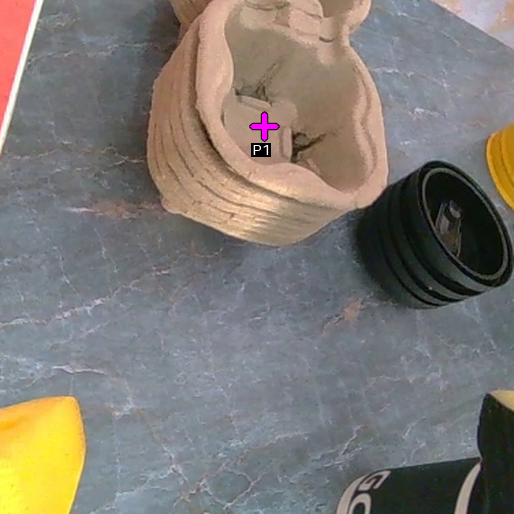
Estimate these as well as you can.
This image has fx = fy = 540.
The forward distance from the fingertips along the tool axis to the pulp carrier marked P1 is 21.3 centimeters.
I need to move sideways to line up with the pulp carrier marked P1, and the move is 0.8 centimeters to the left.
